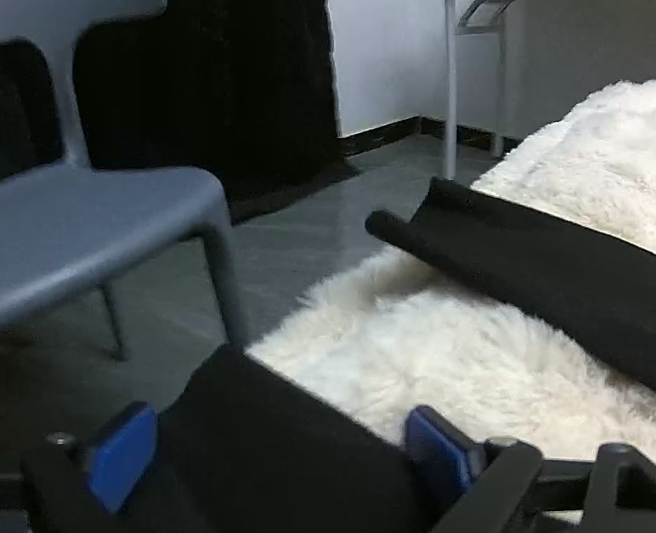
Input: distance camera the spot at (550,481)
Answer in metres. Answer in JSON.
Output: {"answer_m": 0.085}
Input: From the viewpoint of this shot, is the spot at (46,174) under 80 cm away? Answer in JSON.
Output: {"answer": true}
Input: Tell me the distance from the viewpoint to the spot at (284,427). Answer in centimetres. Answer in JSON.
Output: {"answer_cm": 12.9}
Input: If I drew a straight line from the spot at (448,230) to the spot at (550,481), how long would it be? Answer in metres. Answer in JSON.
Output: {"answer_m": 0.176}
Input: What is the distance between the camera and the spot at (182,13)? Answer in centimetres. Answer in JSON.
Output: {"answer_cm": 115.2}
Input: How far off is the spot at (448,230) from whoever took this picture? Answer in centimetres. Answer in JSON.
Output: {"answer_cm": 25.1}
